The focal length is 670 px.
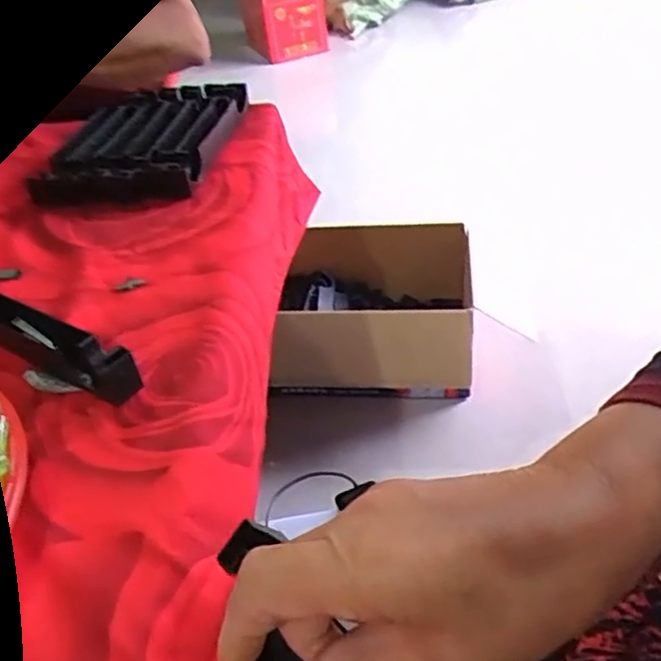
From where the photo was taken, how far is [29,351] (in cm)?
45.0

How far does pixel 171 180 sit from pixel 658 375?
43.6cm

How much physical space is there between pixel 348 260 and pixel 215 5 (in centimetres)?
146.3

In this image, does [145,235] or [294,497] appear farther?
[294,497]

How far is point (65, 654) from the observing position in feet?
1.02

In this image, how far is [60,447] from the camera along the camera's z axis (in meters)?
0.41

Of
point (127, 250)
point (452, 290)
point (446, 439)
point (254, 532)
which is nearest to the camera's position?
point (254, 532)

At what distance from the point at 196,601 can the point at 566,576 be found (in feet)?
0.62

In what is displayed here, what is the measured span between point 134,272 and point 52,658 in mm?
293

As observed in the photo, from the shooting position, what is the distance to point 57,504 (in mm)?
372

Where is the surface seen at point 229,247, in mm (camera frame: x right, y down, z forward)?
(-80, -66, 533)

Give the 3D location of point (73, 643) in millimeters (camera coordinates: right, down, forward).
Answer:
(-119, 145, 313)

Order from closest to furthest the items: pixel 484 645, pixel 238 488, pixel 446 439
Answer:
pixel 484 645 < pixel 238 488 < pixel 446 439

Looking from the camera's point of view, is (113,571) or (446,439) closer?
(113,571)

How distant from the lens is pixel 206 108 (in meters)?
0.69

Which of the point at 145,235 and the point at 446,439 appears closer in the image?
the point at 145,235

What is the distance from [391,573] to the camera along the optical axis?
208mm

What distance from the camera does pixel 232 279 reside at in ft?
1.67

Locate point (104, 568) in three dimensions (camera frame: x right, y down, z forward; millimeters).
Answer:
(-113, 119, 338)

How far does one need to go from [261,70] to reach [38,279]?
5.607 feet

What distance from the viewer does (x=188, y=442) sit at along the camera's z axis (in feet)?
1.29

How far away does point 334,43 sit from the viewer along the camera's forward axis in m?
2.31

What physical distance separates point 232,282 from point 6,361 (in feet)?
0.54
